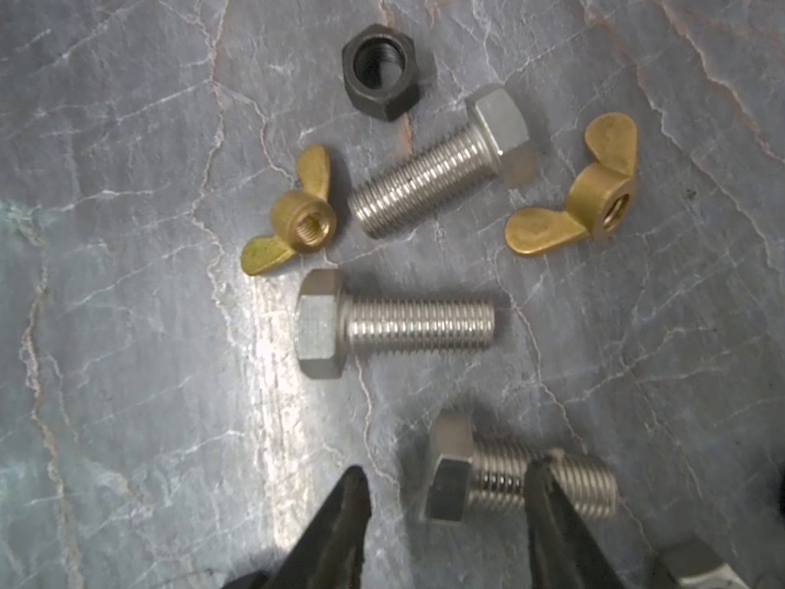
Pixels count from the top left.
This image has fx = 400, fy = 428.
### I need the actual distance from the black nut seen at (378, 52) to the silver bolt seen at (488, 147), not the on-screen one. Report lengths in cm. Format: JSON
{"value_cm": 4}

### The black nut seen at (378, 52) — how wide is it in reality? Report lengths in cm. Format: JSON
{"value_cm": 2}

